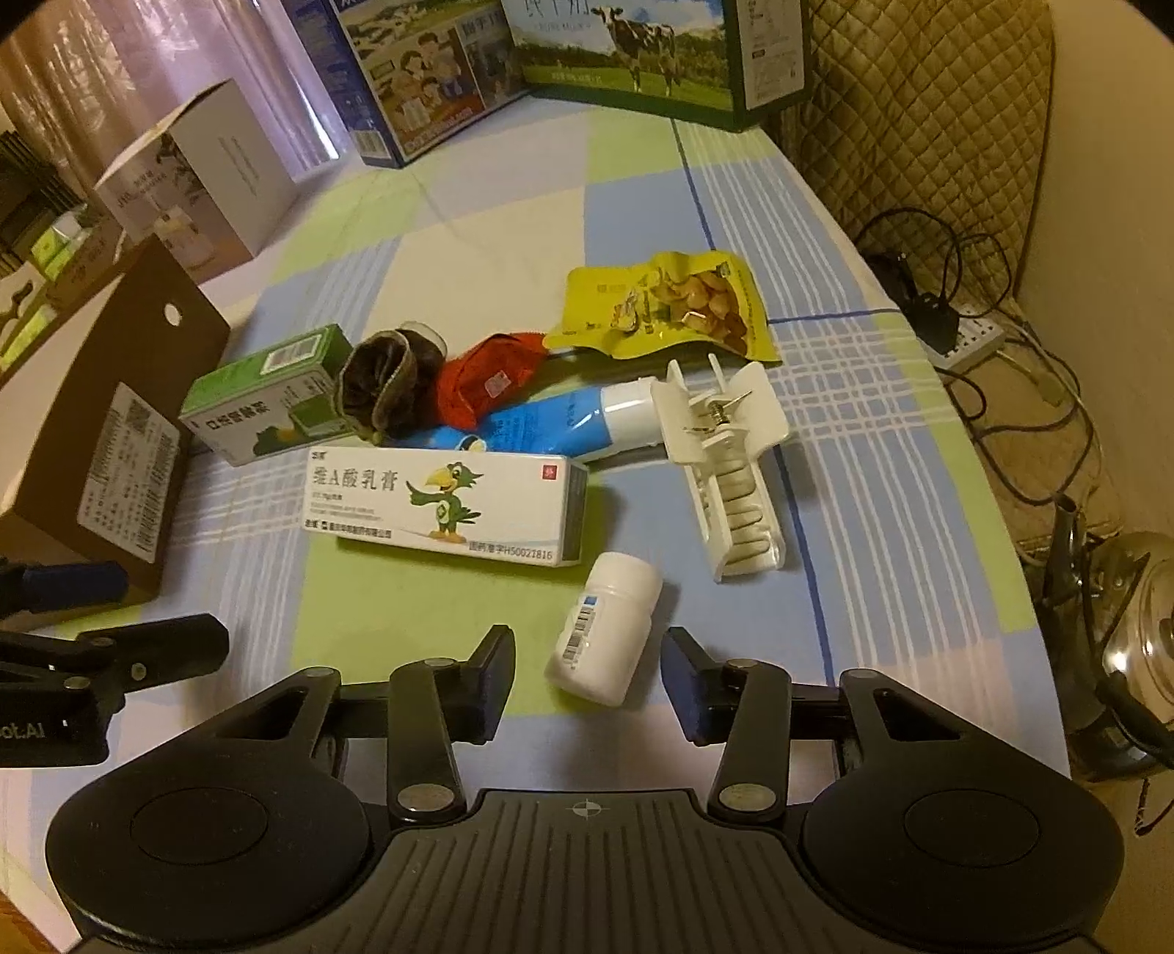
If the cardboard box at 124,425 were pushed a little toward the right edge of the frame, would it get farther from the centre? no
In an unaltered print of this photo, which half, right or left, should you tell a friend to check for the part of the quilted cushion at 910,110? right
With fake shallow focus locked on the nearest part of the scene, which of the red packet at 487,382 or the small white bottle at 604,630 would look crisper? the small white bottle
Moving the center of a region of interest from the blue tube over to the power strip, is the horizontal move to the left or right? right
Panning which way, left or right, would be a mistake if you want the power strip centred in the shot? left
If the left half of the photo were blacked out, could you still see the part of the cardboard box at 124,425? no
